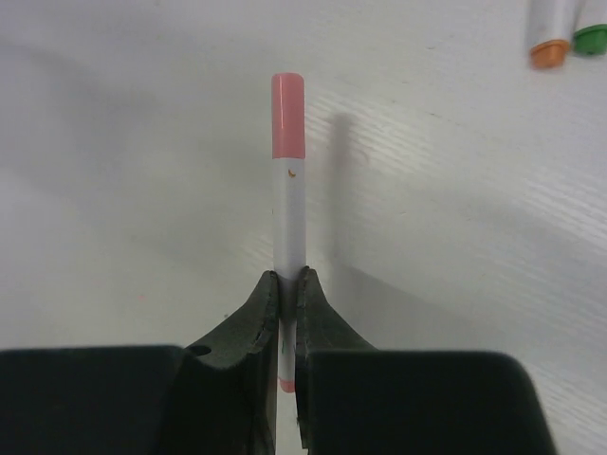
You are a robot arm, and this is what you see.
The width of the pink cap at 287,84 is 1.1 cm.
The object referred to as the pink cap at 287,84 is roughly 3.0 cm long.
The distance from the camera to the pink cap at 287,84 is 13.5 cm.
